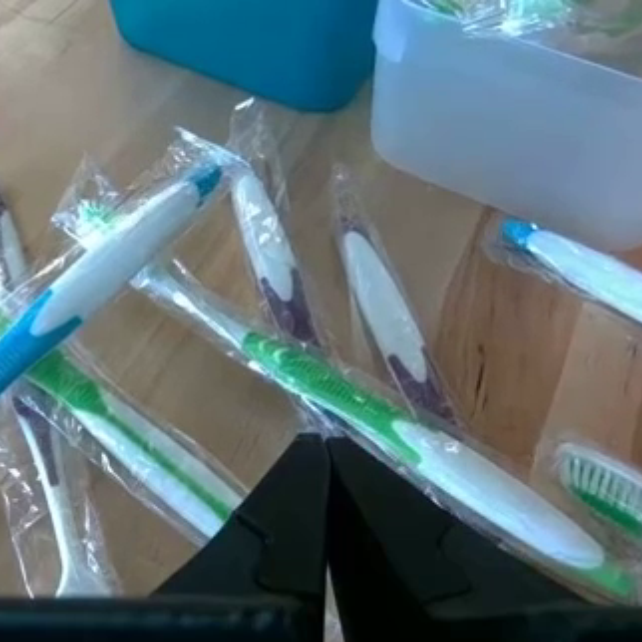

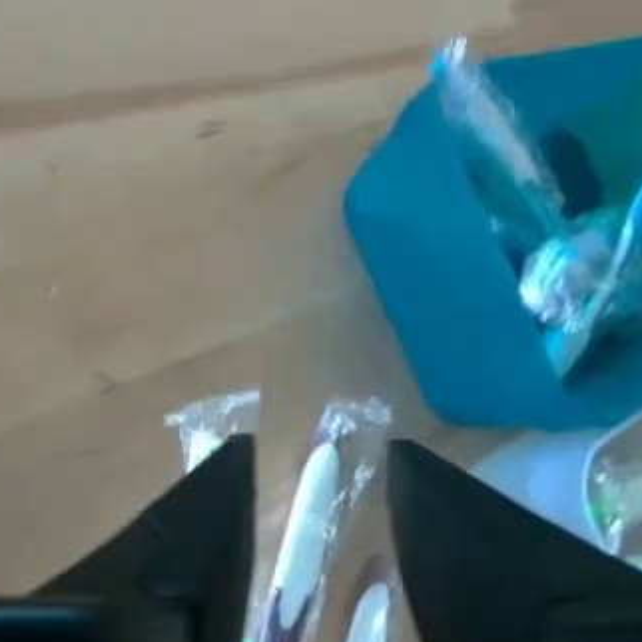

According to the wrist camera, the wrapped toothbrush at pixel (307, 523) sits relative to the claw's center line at 6.4cm down.
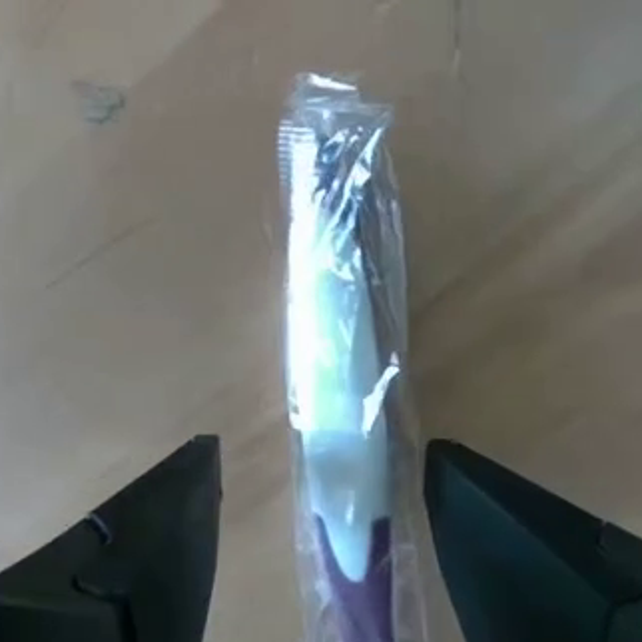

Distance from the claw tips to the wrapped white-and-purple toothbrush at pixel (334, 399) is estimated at 1.9cm.
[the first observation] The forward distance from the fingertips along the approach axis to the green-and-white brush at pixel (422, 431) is 5.9cm.
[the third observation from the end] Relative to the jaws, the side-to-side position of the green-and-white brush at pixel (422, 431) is 3.2cm right.
